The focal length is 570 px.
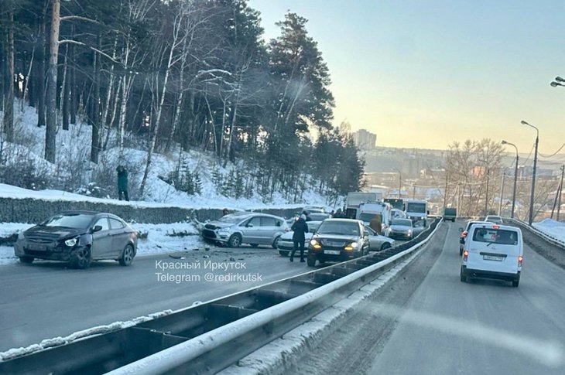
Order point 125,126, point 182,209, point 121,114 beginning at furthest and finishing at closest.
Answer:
point 125,126
point 121,114
point 182,209

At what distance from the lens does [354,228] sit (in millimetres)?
20094

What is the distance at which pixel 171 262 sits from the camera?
58.7ft

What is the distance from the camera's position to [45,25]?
35.6 m

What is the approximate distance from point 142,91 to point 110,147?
1288 cm

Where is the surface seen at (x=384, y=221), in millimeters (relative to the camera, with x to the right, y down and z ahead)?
(6165, 2063, 34312)

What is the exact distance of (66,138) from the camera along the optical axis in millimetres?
37344

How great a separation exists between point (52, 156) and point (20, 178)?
408 cm

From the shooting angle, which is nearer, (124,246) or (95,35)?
(124,246)

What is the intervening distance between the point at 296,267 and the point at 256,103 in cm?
3423

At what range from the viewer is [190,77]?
4128 centimetres

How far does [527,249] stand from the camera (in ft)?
132

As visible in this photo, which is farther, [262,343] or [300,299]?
[300,299]

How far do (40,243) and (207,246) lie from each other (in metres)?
11.2

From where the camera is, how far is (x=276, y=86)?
5503cm

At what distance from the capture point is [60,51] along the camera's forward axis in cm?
4272

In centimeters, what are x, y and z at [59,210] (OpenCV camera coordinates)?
(-709, 74, 1798)

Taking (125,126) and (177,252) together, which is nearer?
(177,252)

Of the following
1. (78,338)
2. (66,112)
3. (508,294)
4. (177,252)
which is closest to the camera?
(78,338)

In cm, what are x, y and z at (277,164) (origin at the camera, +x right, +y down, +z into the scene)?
(-48, -223, 5444)

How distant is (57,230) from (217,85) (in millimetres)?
32242

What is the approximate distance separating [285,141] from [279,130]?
120 cm

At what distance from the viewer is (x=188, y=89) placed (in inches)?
1513
